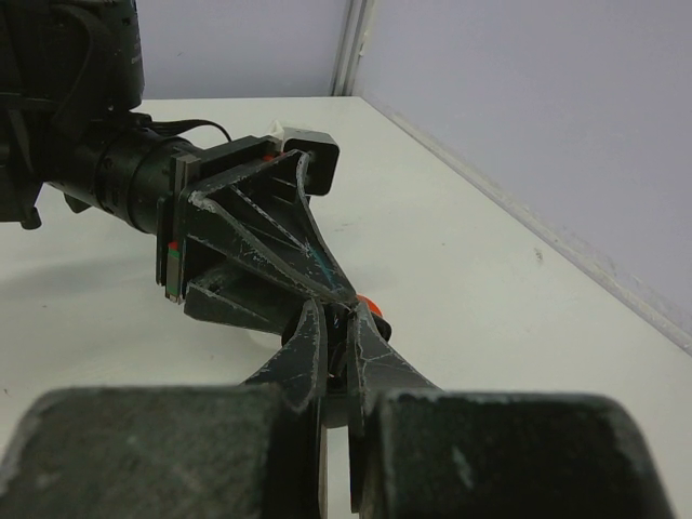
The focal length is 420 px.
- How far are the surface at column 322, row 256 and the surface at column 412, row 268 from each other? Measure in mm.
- Approx. 252 mm.
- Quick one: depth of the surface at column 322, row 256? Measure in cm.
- Approx. 19.2 cm.
